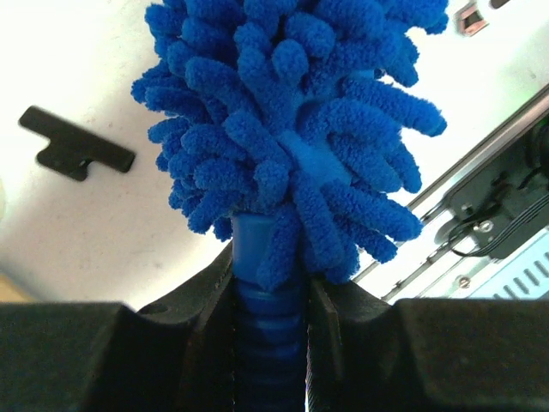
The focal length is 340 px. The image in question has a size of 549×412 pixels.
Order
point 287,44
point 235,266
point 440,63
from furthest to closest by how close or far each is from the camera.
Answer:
point 440,63 > point 235,266 > point 287,44

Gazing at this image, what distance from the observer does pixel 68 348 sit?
0.103 ft

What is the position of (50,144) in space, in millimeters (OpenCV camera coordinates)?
(-190, -52, 282)

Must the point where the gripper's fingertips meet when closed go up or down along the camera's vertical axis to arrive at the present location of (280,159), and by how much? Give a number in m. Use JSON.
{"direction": "up", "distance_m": 0.031}

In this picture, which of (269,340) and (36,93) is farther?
(36,93)

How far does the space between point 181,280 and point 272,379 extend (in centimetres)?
21.1

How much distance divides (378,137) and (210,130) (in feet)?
0.154

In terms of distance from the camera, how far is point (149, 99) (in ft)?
0.329

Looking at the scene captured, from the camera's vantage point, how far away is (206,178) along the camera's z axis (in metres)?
0.096

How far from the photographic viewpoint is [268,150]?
9.4 centimetres

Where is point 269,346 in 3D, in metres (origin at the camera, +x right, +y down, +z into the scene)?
(-0.001, 0.042, 0.101)

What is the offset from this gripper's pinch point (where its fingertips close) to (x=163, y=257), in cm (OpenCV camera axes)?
(-9.6, 2.7, 14.7)

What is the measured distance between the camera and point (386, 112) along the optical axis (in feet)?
0.296

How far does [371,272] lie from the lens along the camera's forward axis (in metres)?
0.293

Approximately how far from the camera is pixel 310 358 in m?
0.106

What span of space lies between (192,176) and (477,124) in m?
0.268

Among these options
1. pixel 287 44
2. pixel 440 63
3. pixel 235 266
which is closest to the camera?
pixel 287 44

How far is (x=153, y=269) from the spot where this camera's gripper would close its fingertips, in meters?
0.185

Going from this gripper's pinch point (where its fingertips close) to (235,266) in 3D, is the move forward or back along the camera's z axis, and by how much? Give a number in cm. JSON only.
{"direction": "back", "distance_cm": 4.5}

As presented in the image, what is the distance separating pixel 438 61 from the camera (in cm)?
27.9

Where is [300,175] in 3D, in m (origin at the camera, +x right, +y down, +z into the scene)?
(0.007, -0.009, 0.095)

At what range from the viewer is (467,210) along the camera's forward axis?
0.281 metres

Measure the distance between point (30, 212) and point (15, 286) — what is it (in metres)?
0.065

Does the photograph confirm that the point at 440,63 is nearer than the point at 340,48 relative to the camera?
No

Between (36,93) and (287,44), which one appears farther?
(36,93)

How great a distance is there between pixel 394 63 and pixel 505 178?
0.796 ft

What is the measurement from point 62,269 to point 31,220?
5.2 cm
